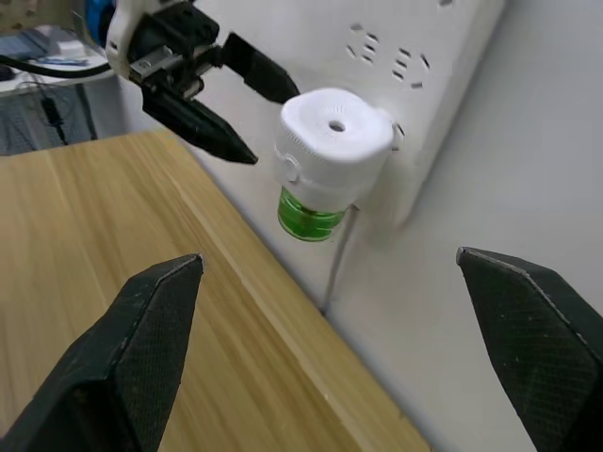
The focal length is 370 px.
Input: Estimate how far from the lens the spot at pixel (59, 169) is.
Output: Around 52.5 centimeters.
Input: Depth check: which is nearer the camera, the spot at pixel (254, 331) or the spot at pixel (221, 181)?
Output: The spot at pixel (254, 331) is in front.
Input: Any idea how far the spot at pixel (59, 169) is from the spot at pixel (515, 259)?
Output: Close to 60.2 centimeters.
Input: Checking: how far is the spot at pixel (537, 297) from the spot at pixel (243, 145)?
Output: Just about 17.6 centimeters.
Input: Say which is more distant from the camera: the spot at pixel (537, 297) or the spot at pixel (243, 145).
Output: The spot at pixel (243, 145) is further away.
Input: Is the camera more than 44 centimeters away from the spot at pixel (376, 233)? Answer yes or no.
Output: no
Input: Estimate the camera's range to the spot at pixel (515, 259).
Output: Its depth is about 8.7 centimeters.
